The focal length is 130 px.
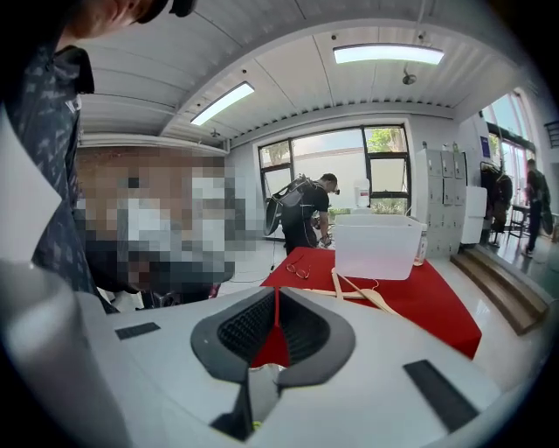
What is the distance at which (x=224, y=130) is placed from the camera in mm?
2807

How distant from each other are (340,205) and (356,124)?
6.210ft

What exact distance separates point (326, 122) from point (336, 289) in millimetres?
3163

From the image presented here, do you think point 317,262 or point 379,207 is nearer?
point 317,262

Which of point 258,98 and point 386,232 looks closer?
point 386,232

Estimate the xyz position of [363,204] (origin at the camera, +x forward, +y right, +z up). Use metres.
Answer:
(2.138, 1.595, 0.296)

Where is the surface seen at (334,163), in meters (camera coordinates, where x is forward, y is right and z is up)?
(2.799, 1.373, 1.345)

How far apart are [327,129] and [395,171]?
71.51 inches

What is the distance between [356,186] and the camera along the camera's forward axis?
6.925ft

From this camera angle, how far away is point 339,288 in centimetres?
42.7

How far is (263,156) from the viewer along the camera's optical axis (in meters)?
3.547

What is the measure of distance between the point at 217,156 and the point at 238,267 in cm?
319.7

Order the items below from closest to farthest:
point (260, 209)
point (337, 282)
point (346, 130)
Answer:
point (337, 282) → point (346, 130) → point (260, 209)

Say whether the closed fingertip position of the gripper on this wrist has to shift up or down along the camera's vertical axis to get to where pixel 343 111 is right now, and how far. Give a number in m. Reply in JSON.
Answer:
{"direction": "up", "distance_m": 2.261}

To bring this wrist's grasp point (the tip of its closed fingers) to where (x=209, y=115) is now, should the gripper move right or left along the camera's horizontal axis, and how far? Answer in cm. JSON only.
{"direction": "left", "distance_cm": 104.7}

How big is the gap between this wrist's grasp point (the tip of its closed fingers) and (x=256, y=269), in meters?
2.238

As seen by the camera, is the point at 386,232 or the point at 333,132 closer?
the point at 386,232

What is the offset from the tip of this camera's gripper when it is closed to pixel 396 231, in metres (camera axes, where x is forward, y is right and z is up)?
(0.277, 0.445, 0.013)

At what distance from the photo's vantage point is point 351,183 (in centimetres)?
273.5

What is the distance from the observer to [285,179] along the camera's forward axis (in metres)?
3.409

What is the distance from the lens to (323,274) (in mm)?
587

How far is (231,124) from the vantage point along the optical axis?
2.598 meters

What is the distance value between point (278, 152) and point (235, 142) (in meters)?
1.282

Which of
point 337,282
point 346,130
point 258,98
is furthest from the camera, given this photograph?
point 346,130

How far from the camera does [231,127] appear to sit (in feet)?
8.895

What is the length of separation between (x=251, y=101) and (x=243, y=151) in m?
1.628

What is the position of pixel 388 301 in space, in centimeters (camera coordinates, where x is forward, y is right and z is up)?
(32.8, 38.4, -27.8)
